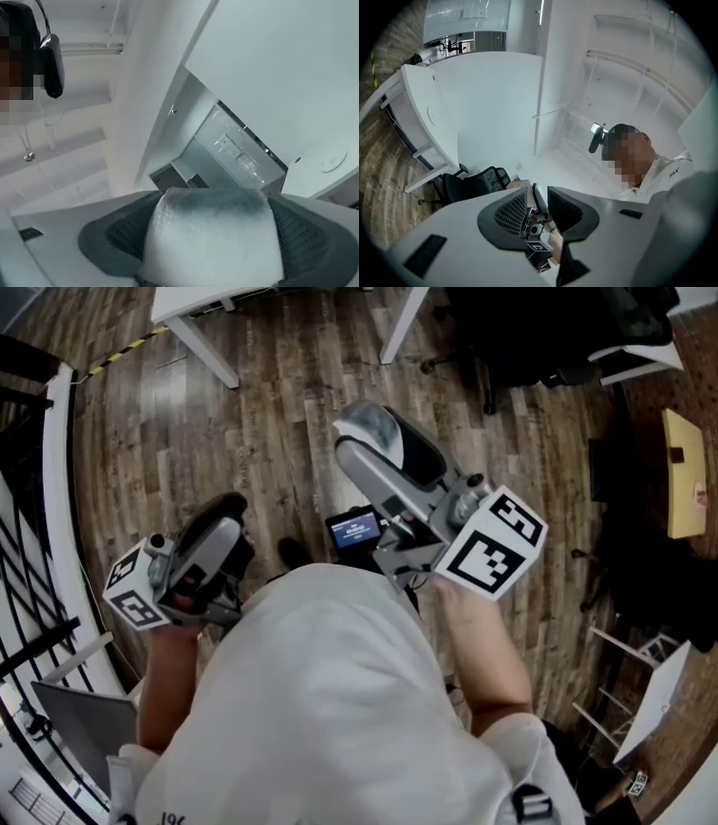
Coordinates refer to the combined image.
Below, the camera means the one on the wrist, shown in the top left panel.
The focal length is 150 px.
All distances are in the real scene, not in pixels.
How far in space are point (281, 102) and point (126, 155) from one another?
3354mm

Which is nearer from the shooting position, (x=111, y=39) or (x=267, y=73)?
(x=267, y=73)

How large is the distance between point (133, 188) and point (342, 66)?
4.749 m

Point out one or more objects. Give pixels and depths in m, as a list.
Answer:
- block [213, 242]: 0.071 m

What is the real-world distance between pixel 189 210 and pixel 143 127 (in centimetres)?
257.6

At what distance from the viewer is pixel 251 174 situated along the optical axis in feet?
13.197

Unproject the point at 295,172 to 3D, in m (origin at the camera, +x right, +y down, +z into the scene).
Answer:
(0.764, 0.224, 0.844)

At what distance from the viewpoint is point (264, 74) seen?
3.270ft

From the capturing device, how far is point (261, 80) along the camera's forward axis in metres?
1.036

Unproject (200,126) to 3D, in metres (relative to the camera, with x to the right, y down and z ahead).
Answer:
(0.639, -0.504, 4.616)

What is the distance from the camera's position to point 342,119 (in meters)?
0.668

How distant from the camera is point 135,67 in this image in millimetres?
2149

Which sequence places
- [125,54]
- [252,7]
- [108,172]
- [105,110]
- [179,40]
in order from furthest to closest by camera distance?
1. [108,172]
2. [105,110]
3. [125,54]
4. [179,40]
5. [252,7]

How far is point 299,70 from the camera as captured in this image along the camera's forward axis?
0.791 metres

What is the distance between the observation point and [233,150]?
4148mm

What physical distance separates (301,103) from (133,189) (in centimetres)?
442.9

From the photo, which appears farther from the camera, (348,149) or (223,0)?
(223,0)

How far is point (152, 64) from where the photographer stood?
6.103ft
